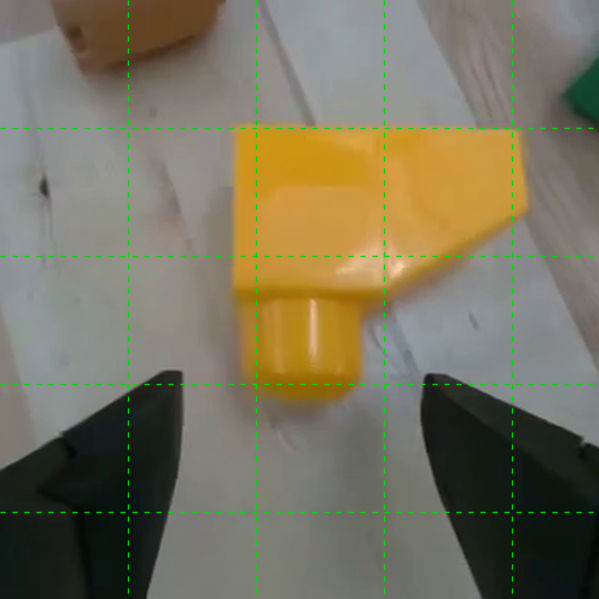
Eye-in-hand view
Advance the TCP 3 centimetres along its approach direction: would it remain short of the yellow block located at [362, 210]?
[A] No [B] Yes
A
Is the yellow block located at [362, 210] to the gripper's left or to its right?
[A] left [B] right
B
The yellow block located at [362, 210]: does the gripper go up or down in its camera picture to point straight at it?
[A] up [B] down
A
